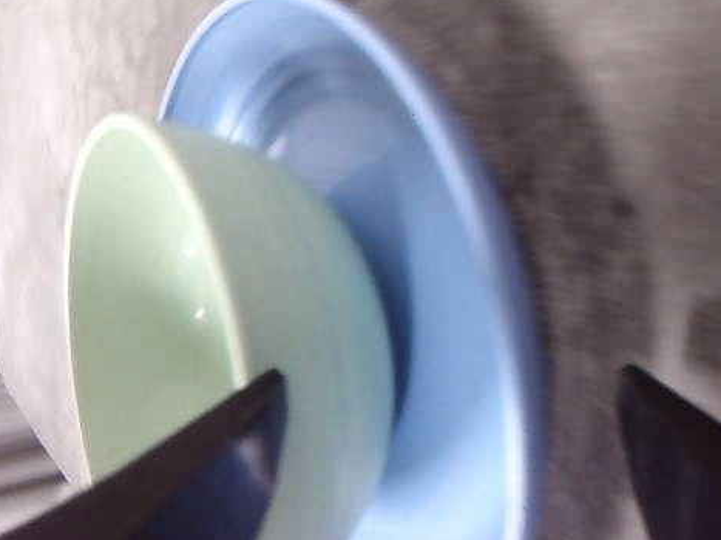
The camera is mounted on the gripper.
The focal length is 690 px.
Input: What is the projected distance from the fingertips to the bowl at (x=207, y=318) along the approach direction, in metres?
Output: 0.108 m from the fingertips.
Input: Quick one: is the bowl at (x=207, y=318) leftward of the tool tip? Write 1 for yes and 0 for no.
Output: 1
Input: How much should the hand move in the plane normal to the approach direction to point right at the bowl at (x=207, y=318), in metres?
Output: Go 0.084 m left and 0.046 m down.
